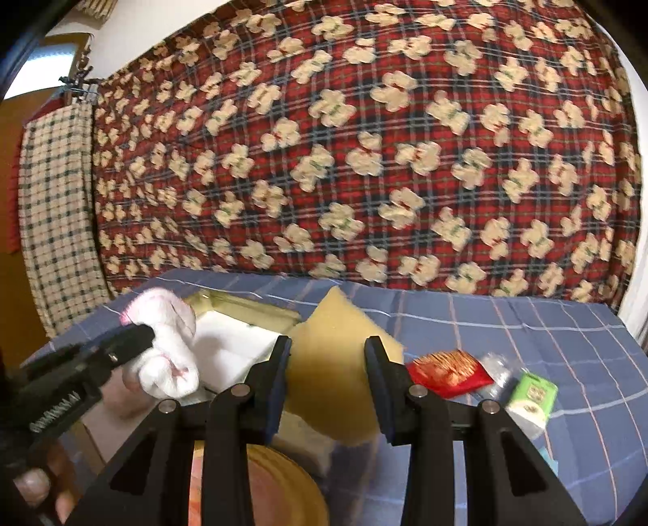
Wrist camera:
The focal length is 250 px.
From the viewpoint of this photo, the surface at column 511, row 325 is 0.314 metres away.
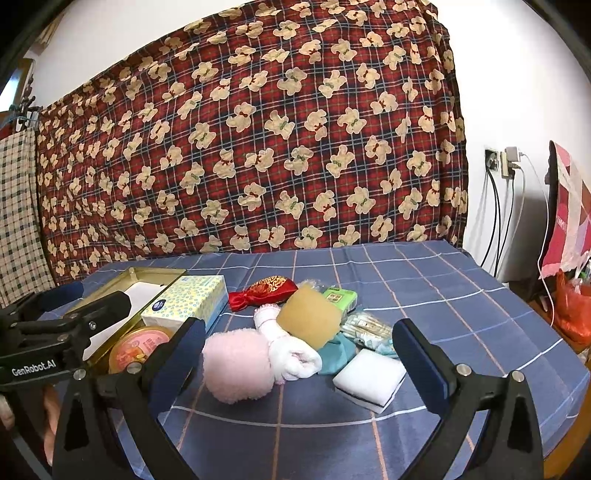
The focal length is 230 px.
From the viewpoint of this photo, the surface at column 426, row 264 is 0.456 metres away.
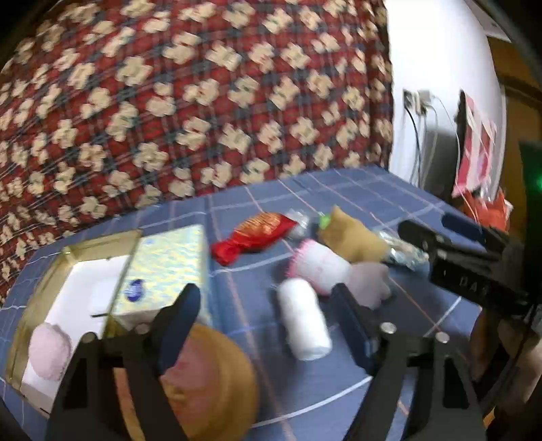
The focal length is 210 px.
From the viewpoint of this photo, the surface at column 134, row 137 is 0.346 metres away.
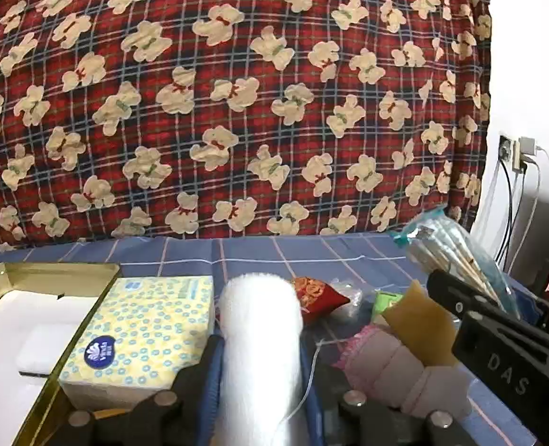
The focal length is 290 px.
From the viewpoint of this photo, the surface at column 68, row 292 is 0.264 metres away.
